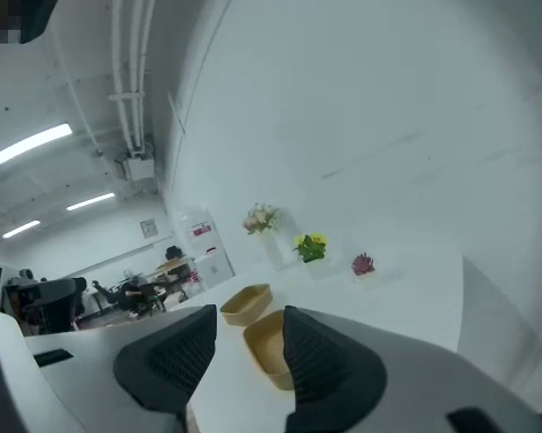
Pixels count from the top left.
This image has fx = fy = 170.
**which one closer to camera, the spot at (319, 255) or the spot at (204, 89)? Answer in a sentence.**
The nearer to the camera, of the spot at (319, 255) and the spot at (204, 89), is the spot at (319, 255).

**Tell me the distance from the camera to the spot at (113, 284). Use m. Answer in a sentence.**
Measured from the camera, the spot at (113, 284) is 3.53 metres away.

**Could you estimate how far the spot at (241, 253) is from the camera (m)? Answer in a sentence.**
The depth at the spot at (241, 253) is 1.35 metres.

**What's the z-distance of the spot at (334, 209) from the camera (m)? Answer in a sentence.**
The range from the camera to the spot at (334, 209) is 0.61 metres.

